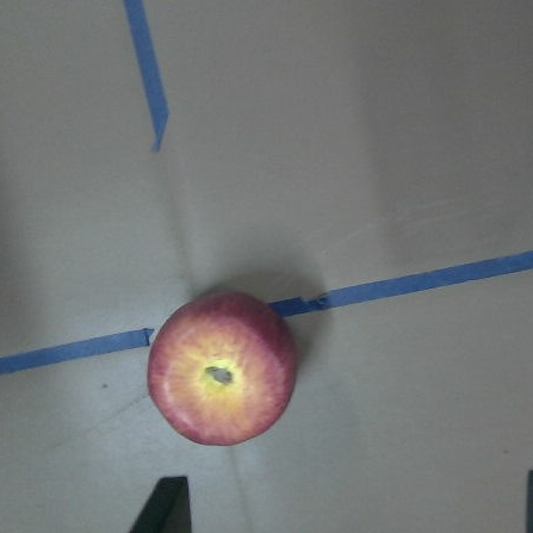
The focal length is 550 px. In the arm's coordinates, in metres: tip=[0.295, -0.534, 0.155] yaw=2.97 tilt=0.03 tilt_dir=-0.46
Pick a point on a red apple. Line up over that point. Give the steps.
Red apple: pixel (222, 366)
Going straight down, the gripper lands at: (343, 359)
Offset right in the picture ≈ -0.056 m
Offset up in the picture ≈ 0.013 m
Picture right, in the arm's axes = (cos(yaw), sin(yaw)) = (cos(2.97), sin(2.97)) = (-0.985, 0.171)
Picture up, in the arm's axes = (-sin(yaw), cos(yaw)) = (-0.171, -0.985)
Move = offset right * picture right + offset up * picture up = -0.056 * (-0.985, 0.171) + 0.013 * (-0.171, -0.985) = (0.053, -0.022) m
New position = tip + move = (0.295, -0.534) + (0.053, -0.022) = (0.348, -0.556) m
Distance to move = sqrt(0.053^2 + (-0.022)^2) = 0.057 m
Lined up already (within 0.02 m)? 0.057 >= 0.02, so no
